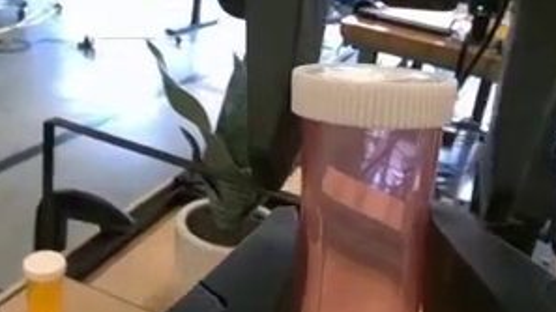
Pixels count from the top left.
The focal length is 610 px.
I wonder if pixel [214, 25] is further away from the camera than pixel [409, 305]. (yes/no)
Yes

Check whether the distance from the camera to pixel [491, 256] exceeds 16 centimetres. (yes/no)
No

What's the z-distance of pixel [203, 288] from the camera, in centimeters? Roughly is fine.
~7 centimetres

Which has the larger depth value, pixel [208, 241] or pixel [139, 56]?
Pixel [139, 56]

Guess how far pixel [148, 212] is from the lens. Give it in centimeters. Roughly is fine.
~68 centimetres

